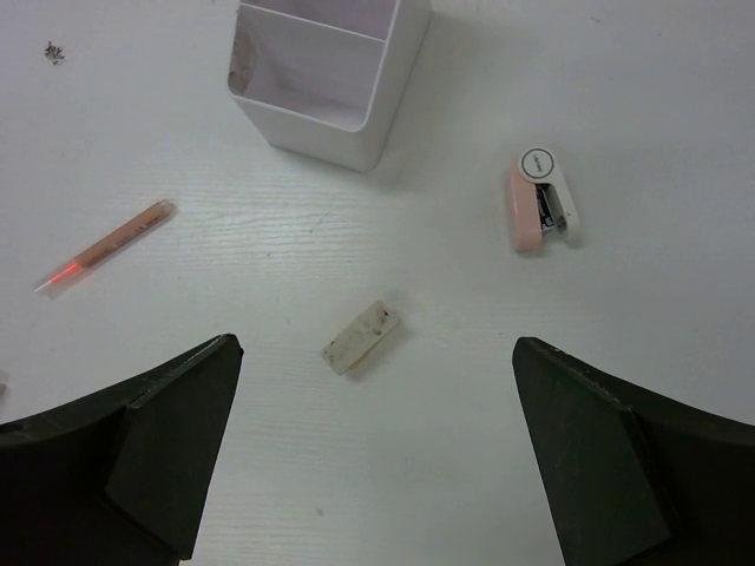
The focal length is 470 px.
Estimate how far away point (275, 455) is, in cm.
32.0
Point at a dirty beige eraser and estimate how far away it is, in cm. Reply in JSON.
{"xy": [358, 339], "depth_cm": 30.3}
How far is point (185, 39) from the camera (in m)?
0.373
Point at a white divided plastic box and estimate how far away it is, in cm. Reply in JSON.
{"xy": [321, 67], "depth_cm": 30.6}
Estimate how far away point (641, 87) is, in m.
0.333
